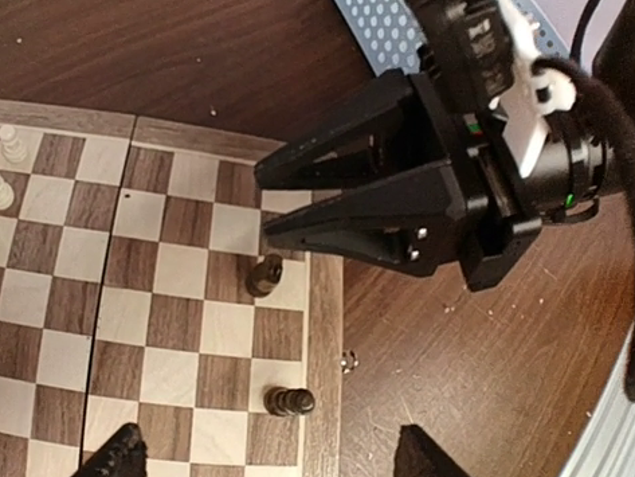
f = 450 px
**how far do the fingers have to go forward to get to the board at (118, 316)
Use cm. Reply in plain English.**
The forward offset of the board at (118, 316) from the gripper's fingertips along the approach axis is 13 centimetres.

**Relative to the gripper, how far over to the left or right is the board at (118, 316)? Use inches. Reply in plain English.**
Seen from the wrist camera, the board at (118, 316) is offset from the fingertips by 3 inches to the left.

